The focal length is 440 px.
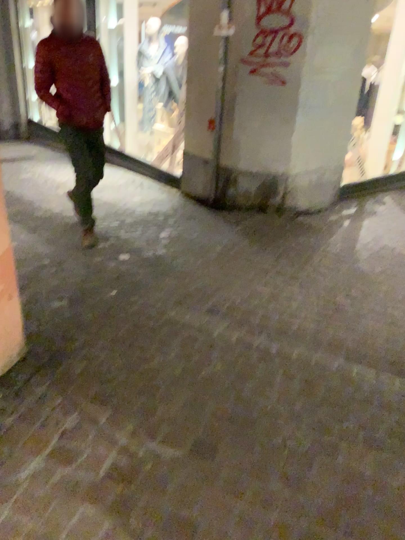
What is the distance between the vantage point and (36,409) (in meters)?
1.77

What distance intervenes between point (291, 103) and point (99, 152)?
1.85m

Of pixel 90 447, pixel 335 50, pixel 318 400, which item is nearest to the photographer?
pixel 90 447

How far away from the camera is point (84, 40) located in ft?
11.1

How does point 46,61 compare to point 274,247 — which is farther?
point 274,247

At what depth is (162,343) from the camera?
2.29 m

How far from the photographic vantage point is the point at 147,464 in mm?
1562

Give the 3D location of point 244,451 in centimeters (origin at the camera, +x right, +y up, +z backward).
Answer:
(16, -71, -167)

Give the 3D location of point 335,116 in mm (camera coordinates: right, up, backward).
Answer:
(1379, 1528, -4547)

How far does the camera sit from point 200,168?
4.95m

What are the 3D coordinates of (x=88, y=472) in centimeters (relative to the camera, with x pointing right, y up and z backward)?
(-39, -71, -151)

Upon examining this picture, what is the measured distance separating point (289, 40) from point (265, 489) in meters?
3.76

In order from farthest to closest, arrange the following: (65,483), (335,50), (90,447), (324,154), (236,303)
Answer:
(324,154), (335,50), (236,303), (90,447), (65,483)

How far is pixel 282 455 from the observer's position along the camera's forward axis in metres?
1.66

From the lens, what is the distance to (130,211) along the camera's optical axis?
4.56 m

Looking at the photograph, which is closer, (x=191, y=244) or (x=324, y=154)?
(x=191, y=244)

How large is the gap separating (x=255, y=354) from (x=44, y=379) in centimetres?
103

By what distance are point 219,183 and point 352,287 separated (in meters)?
2.15

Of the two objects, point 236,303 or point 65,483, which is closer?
point 65,483

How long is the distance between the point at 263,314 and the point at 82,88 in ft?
7.30

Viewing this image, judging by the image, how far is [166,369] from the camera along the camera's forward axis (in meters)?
2.08

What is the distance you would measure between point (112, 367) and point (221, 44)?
3548mm

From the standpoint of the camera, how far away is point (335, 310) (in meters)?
2.81
